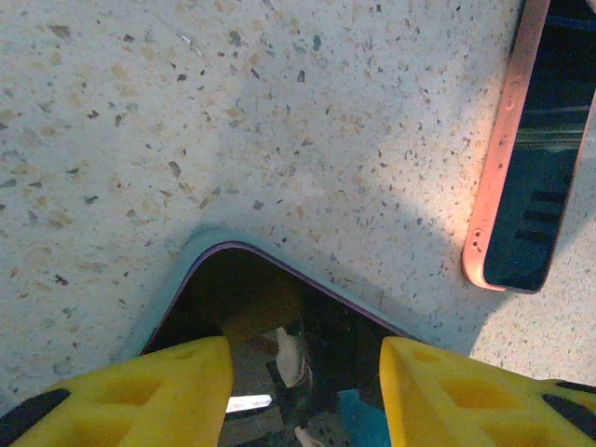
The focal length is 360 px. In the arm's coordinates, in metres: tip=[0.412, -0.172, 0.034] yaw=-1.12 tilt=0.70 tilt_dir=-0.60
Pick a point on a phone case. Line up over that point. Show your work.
Phone case: pixel (540, 206)
Going straight down, the gripper lands at: (274, 336)
Gap right in the picture ≈ 0.155 m
Gap up in the picture ≈ 0.029 m
Picture right, in the arm's axes = (cos(yaw), sin(yaw)) = (cos(-1.12), sin(-1.12)) = (0.436, -0.900)
Picture up, in the arm's axes = (-sin(yaw), cos(yaw)) = (0.900, 0.436)
Move = gap right × picture right + gap up × picture up = 0.155 × (0.436, -0.900) + 0.029 × (0.900, 0.436) = (0.094, -0.127) m
Target = tip + move = (0.412, -0.172) + (0.094, -0.127) = (0.506, -0.299) m
Length of the move = √(0.094² + (-0.127)²) = 0.158 m
Lined up before moving (within 0.02 m)? 0.158 ≥ 0.02, so no
